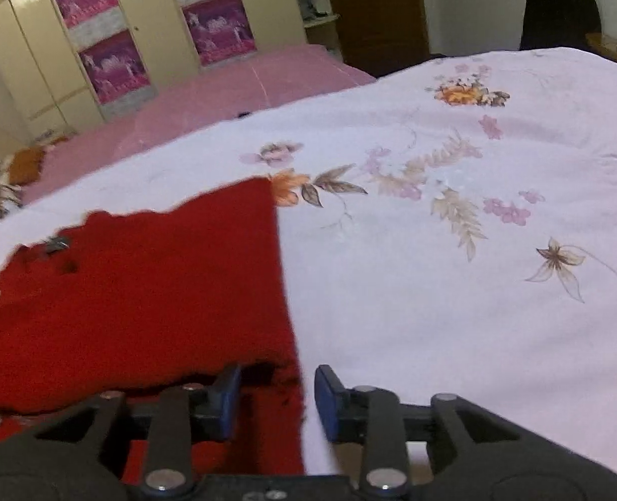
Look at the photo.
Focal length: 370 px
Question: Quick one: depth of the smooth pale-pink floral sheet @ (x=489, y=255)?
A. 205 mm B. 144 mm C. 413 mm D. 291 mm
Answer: A.

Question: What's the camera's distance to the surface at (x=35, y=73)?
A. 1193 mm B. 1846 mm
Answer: B.

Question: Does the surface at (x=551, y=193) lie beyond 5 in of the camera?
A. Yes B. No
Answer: A.

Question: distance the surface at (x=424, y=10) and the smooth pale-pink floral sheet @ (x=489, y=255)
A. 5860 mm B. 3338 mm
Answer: B.

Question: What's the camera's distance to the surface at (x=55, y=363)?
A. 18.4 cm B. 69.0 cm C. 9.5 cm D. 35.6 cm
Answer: A.

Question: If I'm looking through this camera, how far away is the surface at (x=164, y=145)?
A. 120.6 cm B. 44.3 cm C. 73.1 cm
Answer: B.

